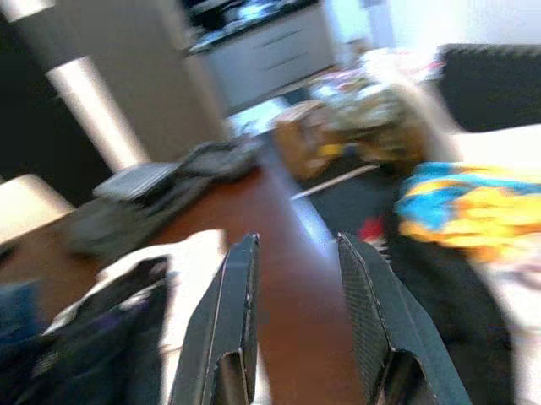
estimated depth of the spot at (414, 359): 6 cm
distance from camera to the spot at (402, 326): 7 cm
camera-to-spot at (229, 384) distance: 7 cm
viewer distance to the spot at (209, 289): 8 cm
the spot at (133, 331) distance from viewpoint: 30 cm
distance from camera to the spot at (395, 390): 7 cm
